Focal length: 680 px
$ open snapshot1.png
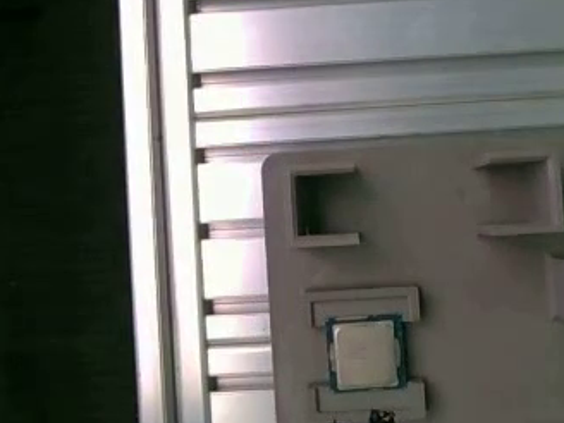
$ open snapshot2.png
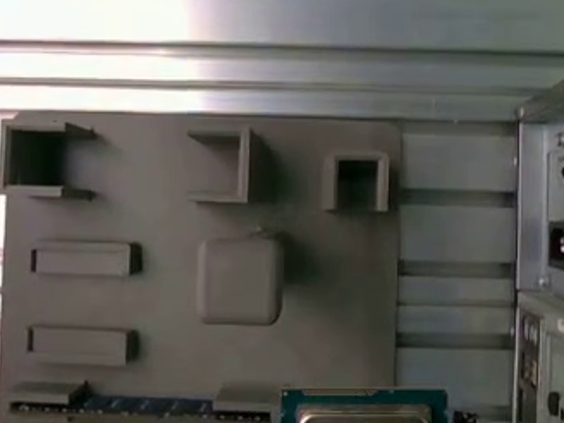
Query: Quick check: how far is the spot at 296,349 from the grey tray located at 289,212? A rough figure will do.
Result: 76 mm
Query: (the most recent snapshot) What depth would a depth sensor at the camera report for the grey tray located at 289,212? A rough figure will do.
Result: 376 mm
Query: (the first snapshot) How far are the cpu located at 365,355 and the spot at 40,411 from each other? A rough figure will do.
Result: 1079 mm
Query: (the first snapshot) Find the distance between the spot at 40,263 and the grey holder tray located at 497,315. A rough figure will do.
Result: 1072 mm
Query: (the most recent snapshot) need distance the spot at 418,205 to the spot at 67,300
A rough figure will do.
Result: 201 mm
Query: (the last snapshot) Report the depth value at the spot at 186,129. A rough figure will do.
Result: 347 mm
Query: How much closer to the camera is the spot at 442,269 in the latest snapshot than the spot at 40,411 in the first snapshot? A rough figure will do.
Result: 883 mm
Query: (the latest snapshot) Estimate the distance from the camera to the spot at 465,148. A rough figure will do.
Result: 376 mm
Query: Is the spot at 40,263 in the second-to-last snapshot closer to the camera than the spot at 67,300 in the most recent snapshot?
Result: No
